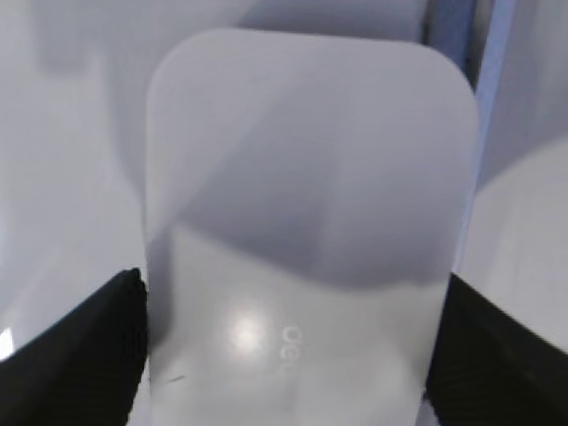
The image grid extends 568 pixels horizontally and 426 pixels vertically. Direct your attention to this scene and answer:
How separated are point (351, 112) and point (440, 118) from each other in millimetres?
17

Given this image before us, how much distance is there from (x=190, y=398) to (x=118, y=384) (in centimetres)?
1.7

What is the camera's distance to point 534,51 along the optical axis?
0.403ft

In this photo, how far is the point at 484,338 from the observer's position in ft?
0.284

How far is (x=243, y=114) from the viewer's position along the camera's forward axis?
9.1 centimetres

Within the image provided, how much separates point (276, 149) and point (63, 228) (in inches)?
2.99

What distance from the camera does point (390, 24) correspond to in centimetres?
11.3

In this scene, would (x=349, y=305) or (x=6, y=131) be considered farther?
(x=6, y=131)

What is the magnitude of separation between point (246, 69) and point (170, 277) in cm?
4.3

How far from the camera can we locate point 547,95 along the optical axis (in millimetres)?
128

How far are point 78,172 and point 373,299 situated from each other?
82 mm

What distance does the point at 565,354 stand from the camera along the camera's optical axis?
0.082 m

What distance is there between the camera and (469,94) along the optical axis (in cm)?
9.3

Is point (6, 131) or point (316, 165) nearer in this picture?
point (316, 165)

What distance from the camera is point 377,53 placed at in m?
0.091

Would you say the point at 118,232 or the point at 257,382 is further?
the point at 118,232

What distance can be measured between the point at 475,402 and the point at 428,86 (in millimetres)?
58

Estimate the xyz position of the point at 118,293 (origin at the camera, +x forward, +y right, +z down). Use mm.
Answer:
(103, -34, 17)

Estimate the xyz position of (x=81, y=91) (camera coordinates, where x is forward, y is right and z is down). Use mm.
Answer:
(122, -50, -30)

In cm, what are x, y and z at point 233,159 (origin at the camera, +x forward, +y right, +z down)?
(9.3, -0.9, -1.0)

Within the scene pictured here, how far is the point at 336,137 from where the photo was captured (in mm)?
93
